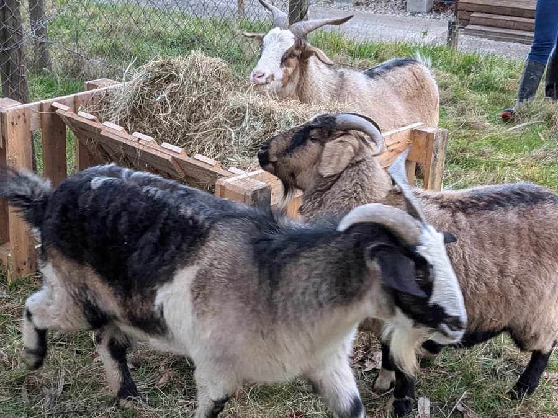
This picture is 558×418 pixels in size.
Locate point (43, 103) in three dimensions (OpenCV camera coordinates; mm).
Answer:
(-1385, -618, 3916)

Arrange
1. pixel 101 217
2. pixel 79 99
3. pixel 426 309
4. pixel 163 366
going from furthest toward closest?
pixel 79 99
pixel 163 366
pixel 101 217
pixel 426 309

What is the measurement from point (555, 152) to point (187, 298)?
4.84 meters

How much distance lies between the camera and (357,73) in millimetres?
5654

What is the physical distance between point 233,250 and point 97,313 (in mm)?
715

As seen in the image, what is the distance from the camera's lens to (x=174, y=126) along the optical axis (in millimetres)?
4022

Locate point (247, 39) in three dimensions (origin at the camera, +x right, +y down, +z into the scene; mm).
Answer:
(-332, -1817, 7113)

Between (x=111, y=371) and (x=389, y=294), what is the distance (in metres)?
1.47

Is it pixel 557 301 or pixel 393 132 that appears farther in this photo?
pixel 393 132

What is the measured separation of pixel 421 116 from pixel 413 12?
10605mm

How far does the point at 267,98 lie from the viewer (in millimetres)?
4431

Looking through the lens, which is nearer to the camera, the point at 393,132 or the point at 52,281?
the point at 52,281

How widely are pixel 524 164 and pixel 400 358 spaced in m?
3.84

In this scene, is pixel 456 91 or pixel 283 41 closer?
pixel 283 41

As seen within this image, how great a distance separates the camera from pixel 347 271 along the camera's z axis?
2.35 metres

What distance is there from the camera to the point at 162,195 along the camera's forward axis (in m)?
2.76

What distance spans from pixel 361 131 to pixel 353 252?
1.10 m

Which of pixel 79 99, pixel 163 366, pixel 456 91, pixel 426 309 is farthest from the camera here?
pixel 456 91

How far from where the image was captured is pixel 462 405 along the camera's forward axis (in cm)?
326

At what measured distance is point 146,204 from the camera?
273cm

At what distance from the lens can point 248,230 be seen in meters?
2.63

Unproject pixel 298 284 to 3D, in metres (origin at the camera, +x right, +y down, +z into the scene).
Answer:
(0.07, 0.28, 2.44)

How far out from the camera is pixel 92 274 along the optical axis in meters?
2.77
